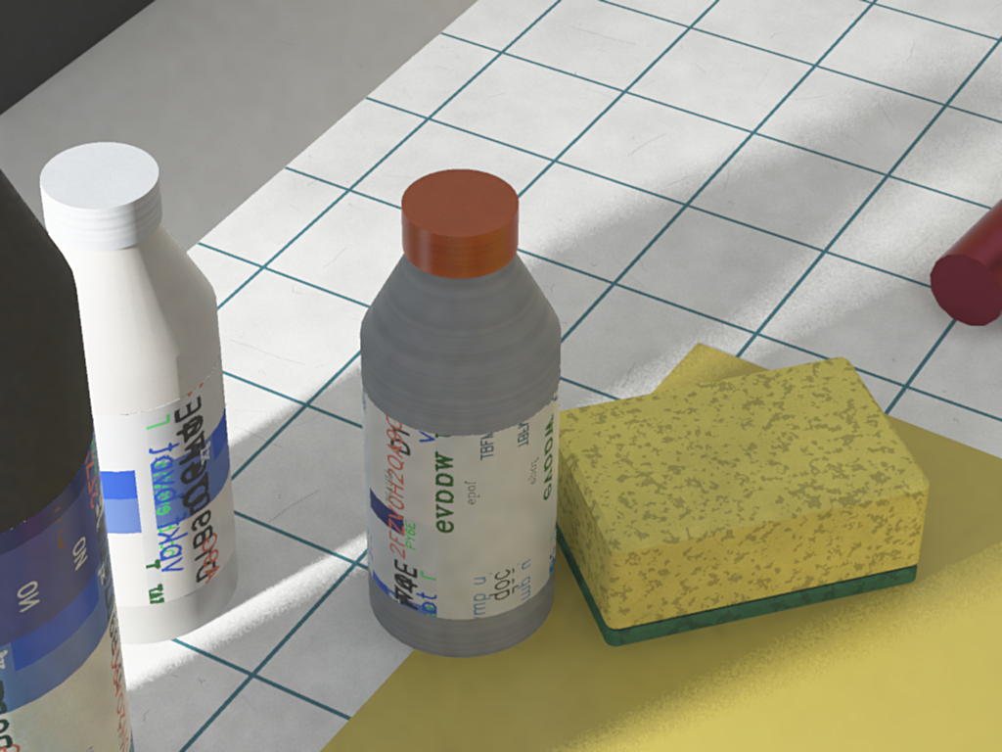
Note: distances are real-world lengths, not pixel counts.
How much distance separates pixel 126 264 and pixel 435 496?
0.10 m

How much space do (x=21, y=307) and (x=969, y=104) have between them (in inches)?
19.94

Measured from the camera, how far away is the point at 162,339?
0.66 m

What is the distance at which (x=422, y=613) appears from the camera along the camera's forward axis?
70.8cm

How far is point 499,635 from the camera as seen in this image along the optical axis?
0.71 metres

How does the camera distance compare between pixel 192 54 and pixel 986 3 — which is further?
pixel 192 54

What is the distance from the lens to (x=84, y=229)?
0.65 meters

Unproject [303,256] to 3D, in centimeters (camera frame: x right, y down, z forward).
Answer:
(-6.6, -4.0, 86.3)

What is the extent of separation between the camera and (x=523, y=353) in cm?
66.0

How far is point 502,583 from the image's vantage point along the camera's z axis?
701 mm

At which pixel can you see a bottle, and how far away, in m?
(461, 426), 0.662 m

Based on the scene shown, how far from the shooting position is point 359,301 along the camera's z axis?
844 millimetres

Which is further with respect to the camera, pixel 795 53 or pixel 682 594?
pixel 795 53

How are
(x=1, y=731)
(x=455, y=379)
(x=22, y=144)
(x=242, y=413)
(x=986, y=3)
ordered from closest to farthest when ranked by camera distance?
(x=1, y=731) → (x=455, y=379) → (x=242, y=413) → (x=986, y=3) → (x=22, y=144)

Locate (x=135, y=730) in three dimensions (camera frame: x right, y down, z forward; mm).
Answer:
(-99, 96, 694)

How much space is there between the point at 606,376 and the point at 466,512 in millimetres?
144

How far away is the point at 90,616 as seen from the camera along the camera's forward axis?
1.879ft

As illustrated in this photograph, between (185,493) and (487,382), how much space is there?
3.72 inches
